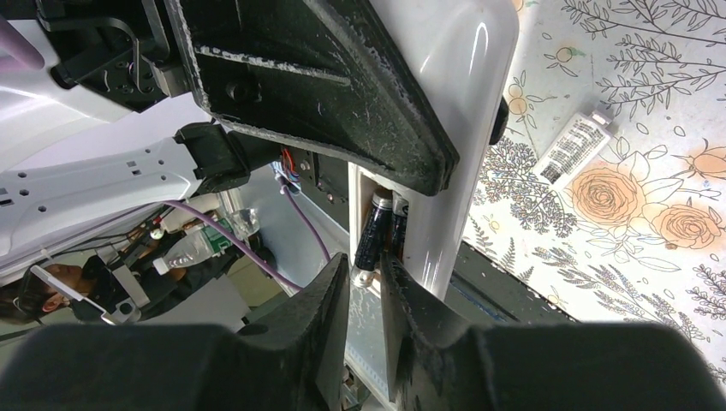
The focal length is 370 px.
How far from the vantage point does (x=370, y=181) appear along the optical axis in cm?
13.1

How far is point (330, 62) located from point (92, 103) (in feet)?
0.630

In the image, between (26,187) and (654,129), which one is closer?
(654,129)

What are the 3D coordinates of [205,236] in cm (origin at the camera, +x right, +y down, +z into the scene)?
(-34.9, 5.8, 79.8)

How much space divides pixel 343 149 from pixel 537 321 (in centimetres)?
28.2

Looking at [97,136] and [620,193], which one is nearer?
[620,193]

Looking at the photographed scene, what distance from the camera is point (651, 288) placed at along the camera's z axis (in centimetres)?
22.8

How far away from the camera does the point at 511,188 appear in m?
0.275

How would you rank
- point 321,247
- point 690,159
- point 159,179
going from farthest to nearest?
point 321,247, point 159,179, point 690,159

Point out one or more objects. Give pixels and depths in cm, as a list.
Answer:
- slim white plastic remote control (479, 128): 9.5 cm

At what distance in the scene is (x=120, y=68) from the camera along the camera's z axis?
201 millimetres

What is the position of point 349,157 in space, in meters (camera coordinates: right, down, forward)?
(-0.005, -0.015, 0.107)

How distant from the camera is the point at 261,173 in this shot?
2.253ft

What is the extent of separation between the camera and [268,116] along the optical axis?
0.386 feet

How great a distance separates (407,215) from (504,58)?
0.187 feet

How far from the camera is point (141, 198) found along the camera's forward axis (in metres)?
0.399

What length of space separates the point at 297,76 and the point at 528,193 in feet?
0.696

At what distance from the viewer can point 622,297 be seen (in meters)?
0.246
